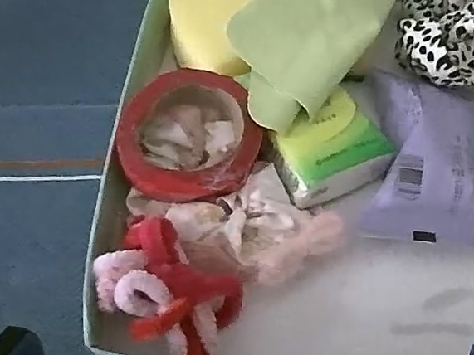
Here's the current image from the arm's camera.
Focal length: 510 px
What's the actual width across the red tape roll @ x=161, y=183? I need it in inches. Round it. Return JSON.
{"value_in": 2}
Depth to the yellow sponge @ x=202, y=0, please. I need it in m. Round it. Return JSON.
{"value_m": 0.24}
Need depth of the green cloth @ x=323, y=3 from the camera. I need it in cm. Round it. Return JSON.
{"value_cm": 21}
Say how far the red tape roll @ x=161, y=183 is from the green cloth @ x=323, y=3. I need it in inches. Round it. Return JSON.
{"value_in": 4}
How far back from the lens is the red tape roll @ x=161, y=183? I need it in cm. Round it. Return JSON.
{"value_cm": 18}
